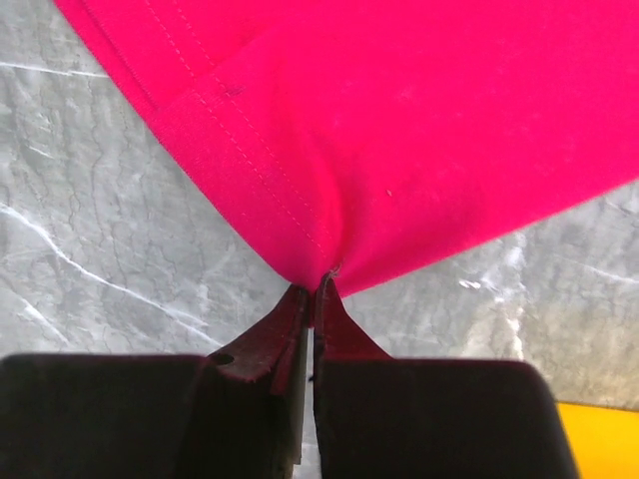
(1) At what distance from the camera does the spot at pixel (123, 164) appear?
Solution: 12.9 cm.
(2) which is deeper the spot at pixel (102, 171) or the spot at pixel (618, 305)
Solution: The spot at pixel (618, 305).
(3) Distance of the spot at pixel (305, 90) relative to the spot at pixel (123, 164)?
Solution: 6.5 cm.
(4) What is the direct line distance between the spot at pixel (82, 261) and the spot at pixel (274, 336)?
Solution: 9.6 cm.
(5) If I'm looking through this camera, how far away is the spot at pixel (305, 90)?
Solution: 11.9 cm.
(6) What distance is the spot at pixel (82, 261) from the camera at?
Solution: 14.4 cm.
